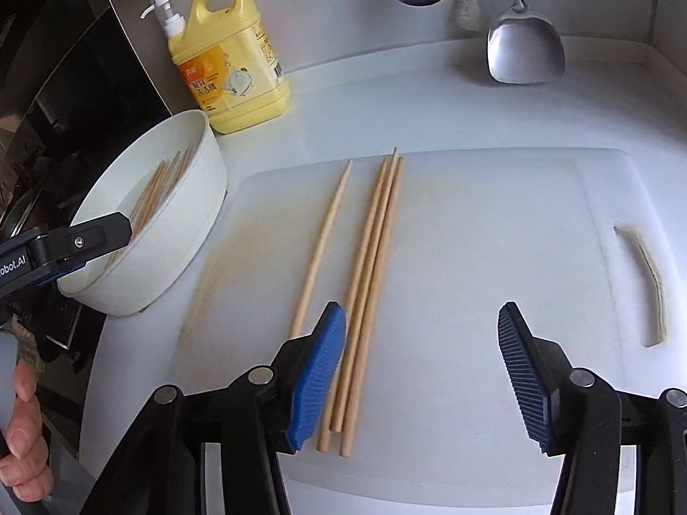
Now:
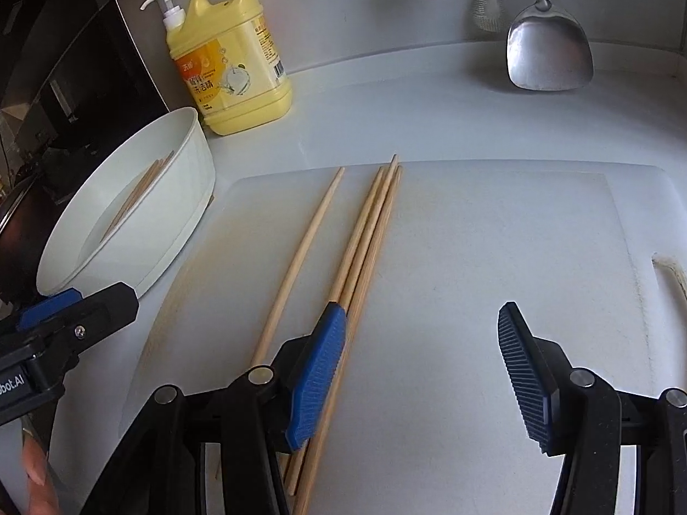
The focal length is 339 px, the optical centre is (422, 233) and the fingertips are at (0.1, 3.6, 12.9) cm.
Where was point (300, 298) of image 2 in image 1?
[326, 282]
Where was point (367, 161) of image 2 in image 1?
[370, 153]
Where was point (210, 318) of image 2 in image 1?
[243, 303]
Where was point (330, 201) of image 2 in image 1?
[343, 191]
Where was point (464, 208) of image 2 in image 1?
[458, 192]
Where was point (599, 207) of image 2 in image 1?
[571, 188]
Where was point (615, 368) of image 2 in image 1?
[587, 327]
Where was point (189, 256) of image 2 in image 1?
[213, 247]
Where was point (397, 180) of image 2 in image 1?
[399, 171]
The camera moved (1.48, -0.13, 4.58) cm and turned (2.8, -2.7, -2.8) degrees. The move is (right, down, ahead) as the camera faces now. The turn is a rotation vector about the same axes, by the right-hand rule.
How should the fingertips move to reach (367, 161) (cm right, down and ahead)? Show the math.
In image 1: (370, 153)
Lens distortion: small
Corrected for the turn = (370, 153) rotated by (-2.8, 2.7, 2.8) degrees = (390, 169)
Disparity in x = 390 - 367 = 23 px
Pixels from centre = 390 - 422 = -32 px
Depth = (focal length * move right - pixels from centre * move ahead) / disparity = (339 * 1.48 - (-32) * 4.58) / 23 = (501.72 - (-146.56)) / 23 = 648.28 / 23 = 28.2 cm
Right of the camera ≈ -4.7 cm
Down from the camera ≈ -6.1 cm
Offset = (right, down, depth) - fingertips = (-4.7, -6.1, 28.2) - (0.1, 3.6, 12.9) = (-4.8, -9.7, 15.3) cm
Between the fingers? no
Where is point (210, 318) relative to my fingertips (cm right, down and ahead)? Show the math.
In image 1: (243, 303)
Lens distortion: too large to triangulate
Depth ≈ 19.5 cm
Right of the camera ≈ -14.6 cm
Down from the camera ≈ 5.9 cm
Offset = (right, down, depth) - fingertips = (-14.6, 5.9, 19.5) - (0.1, 3.6, 12.9) = (-14.7, 2.3, 6.6) cm
Between the fingers? no
